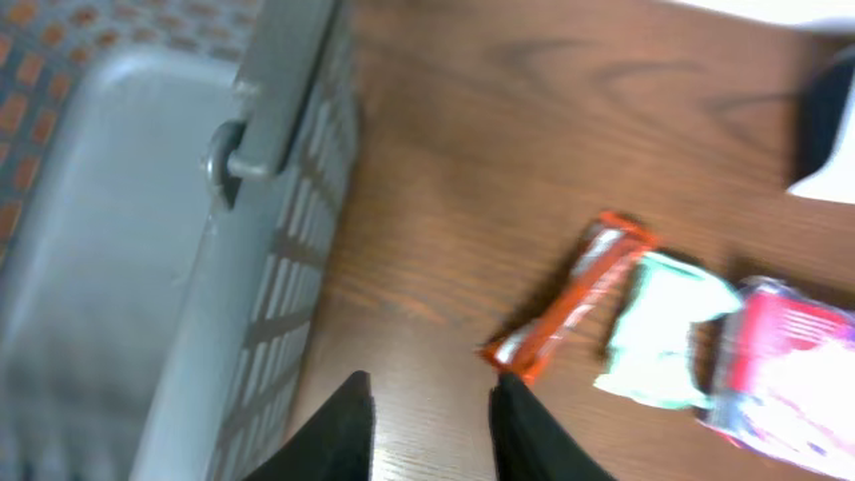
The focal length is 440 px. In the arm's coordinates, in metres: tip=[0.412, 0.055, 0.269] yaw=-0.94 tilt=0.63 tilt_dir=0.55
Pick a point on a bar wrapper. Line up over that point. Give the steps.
Bar wrapper: at (782, 386)
Where the gripper would land: (410, 338)
Error right in the image ~ 0.270 m
Error up in the image ~ -0.031 m
Image right, in the arm's axes = (cos(yaw), sin(yaw)) = (cos(-0.94), sin(-0.94)) = (0.590, -0.808)
Image up, in the arm's axes = (-sin(yaw), cos(yaw)) = (0.808, 0.590)
Move = error right * image right + error up * image up = 0.270 * (0.590, -0.808) + (-0.031) * (0.808, 0.590) = (0.134, -0.236) m
New position = tip + move = (0.412, 0.055) + (0.134, -0.236) = (0.546, -0.181) m
Distance to move = sqrt(0.134**2 + (-0.236)**2) = 0.271 m
Lined up already (within 0.02 m)? 0.271 >= 0.02, so no
